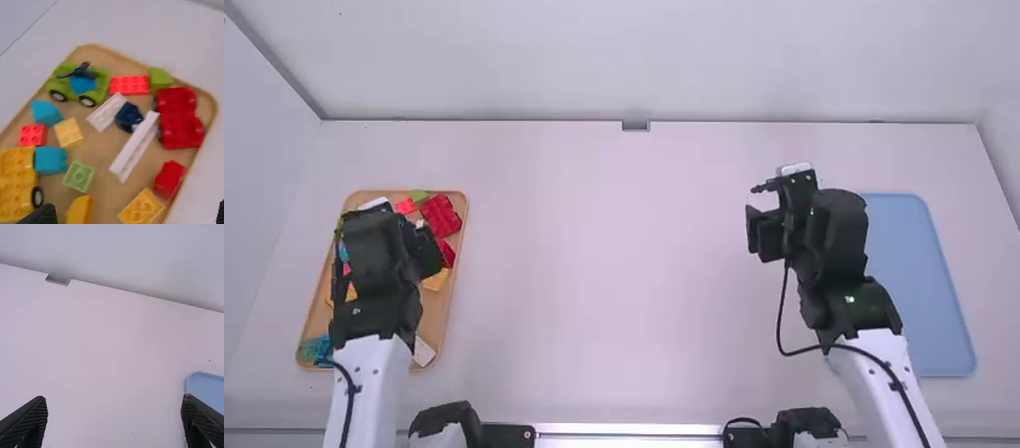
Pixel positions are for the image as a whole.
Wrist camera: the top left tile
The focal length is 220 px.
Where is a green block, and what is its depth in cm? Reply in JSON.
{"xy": [79, 177], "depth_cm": 28.7}
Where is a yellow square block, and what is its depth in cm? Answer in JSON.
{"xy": [142, 211], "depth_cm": 26.3}
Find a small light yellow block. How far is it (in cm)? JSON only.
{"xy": [68, 132], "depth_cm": 31.4}
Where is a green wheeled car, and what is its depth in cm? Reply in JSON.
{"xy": [99, 94], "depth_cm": 33.6}
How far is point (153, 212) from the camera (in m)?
0.26
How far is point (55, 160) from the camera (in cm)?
29.4
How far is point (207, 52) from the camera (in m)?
0.39
